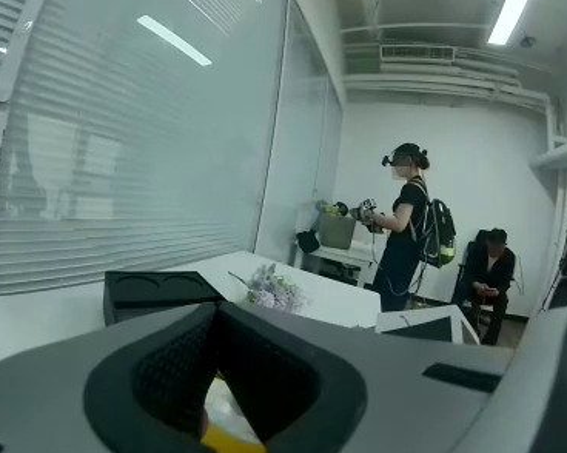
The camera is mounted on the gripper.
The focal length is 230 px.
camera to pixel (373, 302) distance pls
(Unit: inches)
30.8 inches
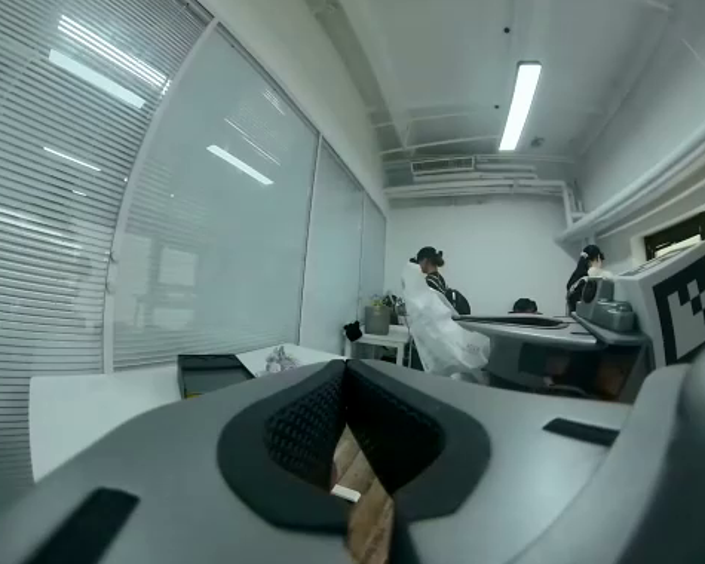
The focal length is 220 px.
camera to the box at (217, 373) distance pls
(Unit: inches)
23.2 inches
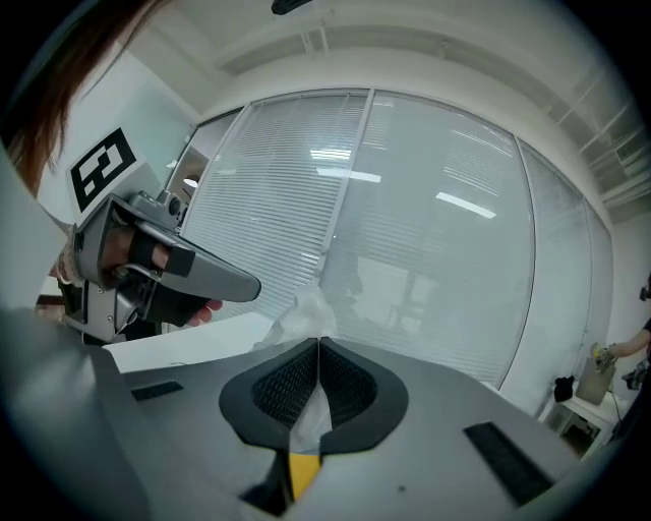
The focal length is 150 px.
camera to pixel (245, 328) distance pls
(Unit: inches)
19.3 inches
